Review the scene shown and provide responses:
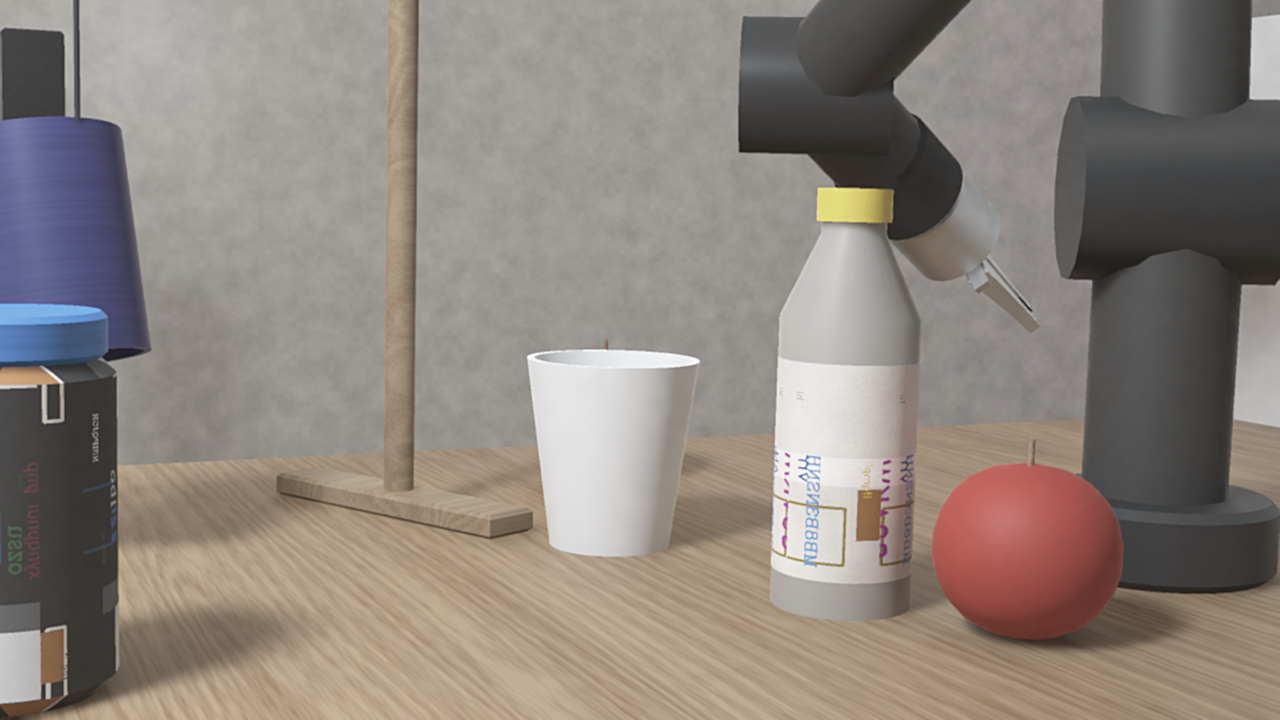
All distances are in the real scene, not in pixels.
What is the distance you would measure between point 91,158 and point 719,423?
3434mm

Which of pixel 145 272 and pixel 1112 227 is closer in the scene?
pixel 1112 227

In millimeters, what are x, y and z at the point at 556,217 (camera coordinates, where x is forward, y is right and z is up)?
(3891, -205, 350)

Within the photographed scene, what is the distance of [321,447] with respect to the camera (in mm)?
3806

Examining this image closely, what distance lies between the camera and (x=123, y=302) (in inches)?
25.96

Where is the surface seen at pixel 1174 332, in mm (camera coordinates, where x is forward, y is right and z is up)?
(690, 233, 12)

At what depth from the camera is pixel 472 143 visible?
382.0 cm

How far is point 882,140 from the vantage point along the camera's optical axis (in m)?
0.942

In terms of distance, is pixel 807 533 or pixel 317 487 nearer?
pixel 807 533

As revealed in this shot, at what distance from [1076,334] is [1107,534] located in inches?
151.15

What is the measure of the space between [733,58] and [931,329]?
2.909 feet

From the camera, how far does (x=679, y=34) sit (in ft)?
12.863

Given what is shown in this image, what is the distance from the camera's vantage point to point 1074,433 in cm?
115.9

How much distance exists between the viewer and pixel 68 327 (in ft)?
1.589

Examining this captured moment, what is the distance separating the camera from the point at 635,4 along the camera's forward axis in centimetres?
388.5

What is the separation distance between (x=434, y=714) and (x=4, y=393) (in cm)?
16.3

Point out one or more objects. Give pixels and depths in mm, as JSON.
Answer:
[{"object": "bottle", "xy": [846, 421], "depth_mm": 616}]
